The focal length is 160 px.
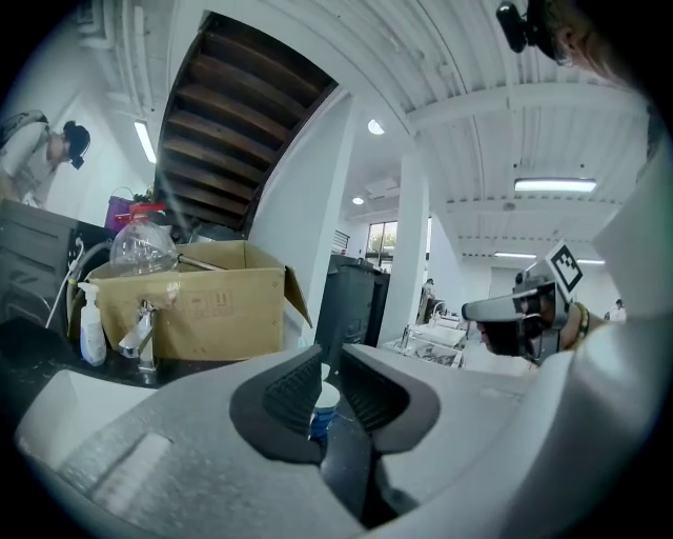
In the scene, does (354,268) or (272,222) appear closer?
(354,268)

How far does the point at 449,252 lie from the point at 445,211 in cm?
325.9

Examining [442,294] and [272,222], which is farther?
[442,294]

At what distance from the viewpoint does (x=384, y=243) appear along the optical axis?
6.309 metres

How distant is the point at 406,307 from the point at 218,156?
2.363 m

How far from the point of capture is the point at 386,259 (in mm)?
6125

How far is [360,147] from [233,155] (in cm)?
353.3

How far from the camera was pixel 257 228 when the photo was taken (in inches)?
75.73

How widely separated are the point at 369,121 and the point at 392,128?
262.3 cm

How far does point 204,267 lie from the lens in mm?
523

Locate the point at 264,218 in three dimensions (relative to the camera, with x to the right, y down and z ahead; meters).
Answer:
(-0.836, -0.576, 1.769)

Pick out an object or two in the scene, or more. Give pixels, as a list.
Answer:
- cup [324, 405]

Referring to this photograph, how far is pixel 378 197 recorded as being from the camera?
230.72 inches

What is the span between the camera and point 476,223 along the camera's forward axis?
9.088ft

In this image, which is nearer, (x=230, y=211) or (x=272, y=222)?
(x=272, y=222)

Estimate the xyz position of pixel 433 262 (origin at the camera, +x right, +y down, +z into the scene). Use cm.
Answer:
(366.3, -14.2, 529.2)

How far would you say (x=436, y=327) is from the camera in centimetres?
166.5

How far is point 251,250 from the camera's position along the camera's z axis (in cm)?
74.9
